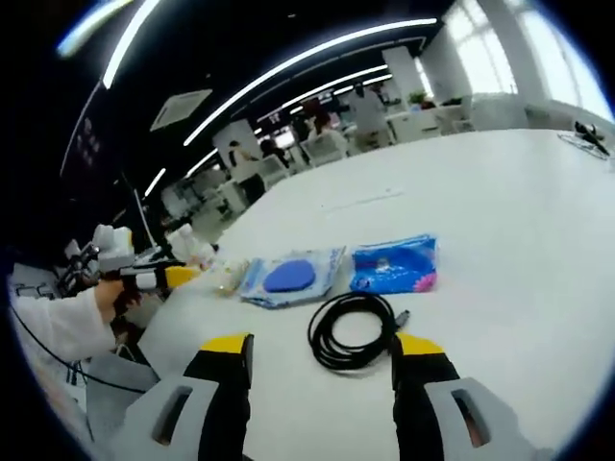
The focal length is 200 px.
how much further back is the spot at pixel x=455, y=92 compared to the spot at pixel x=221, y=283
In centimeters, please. approximately 265.1 cm
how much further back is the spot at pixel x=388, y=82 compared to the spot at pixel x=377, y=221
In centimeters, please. approximately 362.4 cm
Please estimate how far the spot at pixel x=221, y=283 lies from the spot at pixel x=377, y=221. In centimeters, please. approximately 36.2 cm
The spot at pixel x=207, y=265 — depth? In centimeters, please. approximately 41.5 cm
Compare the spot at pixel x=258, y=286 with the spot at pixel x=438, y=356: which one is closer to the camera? the spot at pixel x=438, y=356
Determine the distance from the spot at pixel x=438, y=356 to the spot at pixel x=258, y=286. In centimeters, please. approximately 36.1 cm
